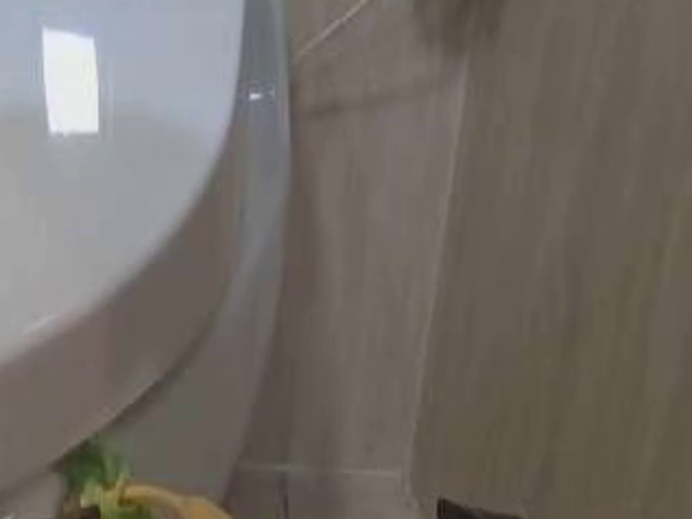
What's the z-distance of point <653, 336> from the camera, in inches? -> 18.8 in
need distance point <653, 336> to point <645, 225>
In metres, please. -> 0.058 m
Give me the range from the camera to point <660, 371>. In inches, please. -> 18.5 in
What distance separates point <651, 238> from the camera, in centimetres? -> 48.9 cm
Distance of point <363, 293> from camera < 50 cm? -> nope
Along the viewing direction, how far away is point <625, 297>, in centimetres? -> 51.4 cm
